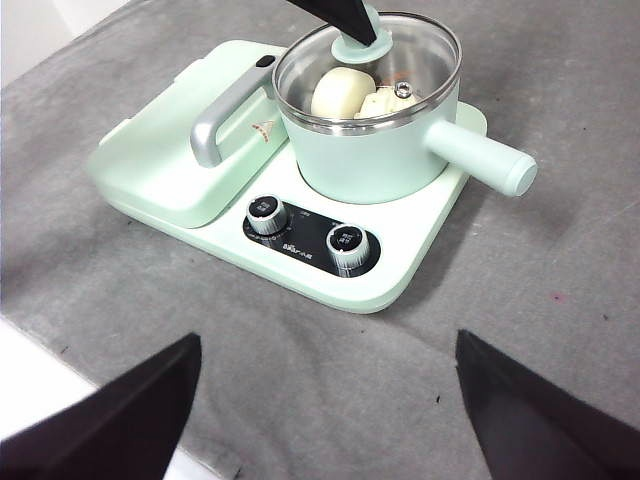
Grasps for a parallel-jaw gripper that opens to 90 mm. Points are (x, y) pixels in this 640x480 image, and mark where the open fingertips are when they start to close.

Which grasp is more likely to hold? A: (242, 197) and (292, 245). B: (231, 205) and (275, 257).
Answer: A

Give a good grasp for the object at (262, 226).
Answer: [[261, 188], [275, 253]]

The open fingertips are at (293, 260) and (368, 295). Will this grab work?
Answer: No

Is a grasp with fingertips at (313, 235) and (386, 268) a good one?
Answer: Yes

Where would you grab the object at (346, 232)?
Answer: [[316, 257], [383, 243]]

